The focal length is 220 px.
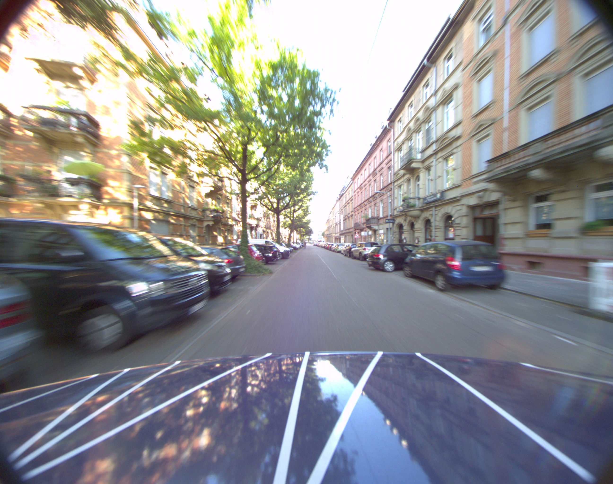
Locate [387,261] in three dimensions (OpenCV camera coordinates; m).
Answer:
(4.07, 0.89, 10.93)

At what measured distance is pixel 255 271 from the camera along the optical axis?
410 inches

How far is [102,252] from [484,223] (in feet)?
56.8

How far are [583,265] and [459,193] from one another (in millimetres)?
7566

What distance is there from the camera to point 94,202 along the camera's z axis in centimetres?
1146

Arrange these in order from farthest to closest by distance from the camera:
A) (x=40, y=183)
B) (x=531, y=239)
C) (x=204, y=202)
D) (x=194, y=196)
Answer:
(x=204, y=202) > (x=194, y=196) > (x=40, y=183) > (x=531, y=239)

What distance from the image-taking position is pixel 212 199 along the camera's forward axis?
75.8 feet

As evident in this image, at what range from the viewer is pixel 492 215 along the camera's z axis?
11641 millimetres

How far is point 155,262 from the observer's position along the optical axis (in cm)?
405

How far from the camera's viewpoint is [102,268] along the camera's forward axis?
126 inches

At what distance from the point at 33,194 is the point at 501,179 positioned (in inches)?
838

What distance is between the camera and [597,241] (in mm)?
7102

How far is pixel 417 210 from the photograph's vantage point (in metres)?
18.1

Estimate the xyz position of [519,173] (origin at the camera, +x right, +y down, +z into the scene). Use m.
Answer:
(8.27, -2.78, 8.40)

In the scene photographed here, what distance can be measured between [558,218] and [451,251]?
17.4 ft

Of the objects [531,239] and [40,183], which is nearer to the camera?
[531,239]

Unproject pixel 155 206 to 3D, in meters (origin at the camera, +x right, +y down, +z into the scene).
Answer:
(-10.18, -2.54, 14.40)

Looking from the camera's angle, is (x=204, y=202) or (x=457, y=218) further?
(x=204, y=202)

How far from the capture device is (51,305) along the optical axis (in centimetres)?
292

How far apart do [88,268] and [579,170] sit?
1355cm

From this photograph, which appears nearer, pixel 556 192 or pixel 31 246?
pixel 31 246

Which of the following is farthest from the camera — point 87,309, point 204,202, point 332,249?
point 332,249

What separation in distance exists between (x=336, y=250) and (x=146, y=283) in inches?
1221
